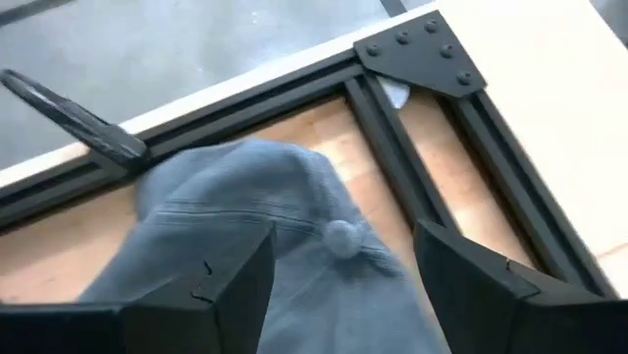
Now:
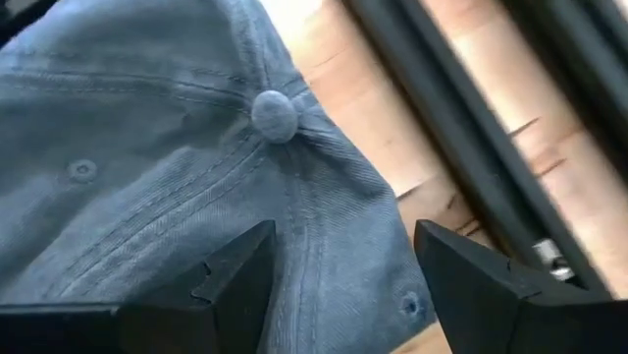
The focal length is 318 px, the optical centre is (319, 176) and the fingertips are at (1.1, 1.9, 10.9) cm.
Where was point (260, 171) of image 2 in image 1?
[330, 282]
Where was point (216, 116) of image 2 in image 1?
[296, 239]
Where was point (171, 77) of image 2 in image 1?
[268, 212]
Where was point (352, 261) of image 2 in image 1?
out of view
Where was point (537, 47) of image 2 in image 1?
[512, 224]
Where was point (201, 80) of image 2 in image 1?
[289, 213]
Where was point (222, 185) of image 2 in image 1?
[300, 294]
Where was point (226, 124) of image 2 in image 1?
[303, 245]
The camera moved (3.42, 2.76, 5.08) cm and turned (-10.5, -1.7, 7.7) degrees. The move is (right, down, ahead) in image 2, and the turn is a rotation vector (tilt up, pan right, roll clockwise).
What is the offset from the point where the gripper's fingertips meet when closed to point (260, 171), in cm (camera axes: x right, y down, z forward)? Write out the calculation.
Same point in image 1: (330, 282)
Lens distortion: small
With the camera's turn undone = (330, 282) rotated by (10.5, 1.7, -7.7) degrees = (349, 218)
Shift in x = 349 - 260 = 89 px
Pixels from centre = 349 - 319 = 30 px
Depth = (focal length * move right - pixels from centre * move ahead) / shift = (318 * 3.42 - 30 * 5.08) / 89 = (1087.56 - 152.4) / 89 = 935.16 / 89 = 10.5 cm
Right of the camera = (x - centre x) * depth / focal length = (260 - 319) * 10.5 / 318 = -1.9 cm
Down from the camera = (y - centre y) * depth / focal length = (171 - 176) * 10.5 / 318 = -0.2 cm
From the fingertips = (right, down, depth) - fingertips = (-1.9, -0.2, 10.5) - (1.1, 1.9, 10.9) = (-3.0, -2.1, -0.4) cm
If I closed now, would that point be between the fingertips? no
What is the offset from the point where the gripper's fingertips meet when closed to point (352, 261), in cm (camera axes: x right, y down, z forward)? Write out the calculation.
Same point in image 1: out of view, so can't triangulate
Estimated depth ≈ 10.2 cm
Right of the camera = (x - centre x) * depth / focal length = (352 - 319) * 10.2 / 318 = 1.1 cm
Down from the camera = (y - centre y) * depth / focal length = (261 - 176) * 10.2 / 318 = 2.7 cm
From the fingertips = (right, down, depth) - fingertips = (1.1, 2.7, 10.2) - (1.1, 1.9, 10.9) = (0.0, 0.8, -0.7) cm
If I closed now, would that point be between the fingertips? yes
